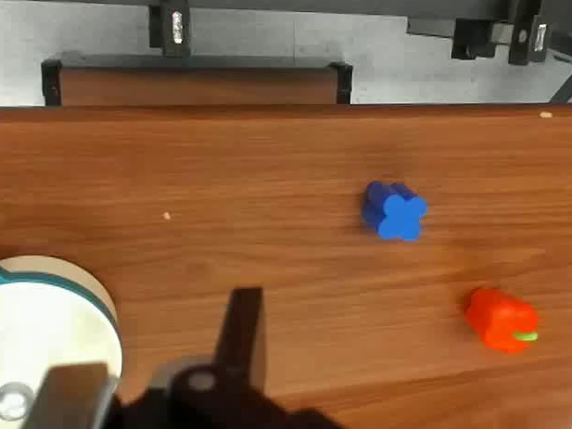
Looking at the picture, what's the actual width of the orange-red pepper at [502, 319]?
I'd say 5.0 cm.

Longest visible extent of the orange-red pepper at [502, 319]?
close to 7.1 cm

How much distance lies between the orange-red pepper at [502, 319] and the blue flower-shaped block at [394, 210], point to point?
It comes to 14.1 cm.

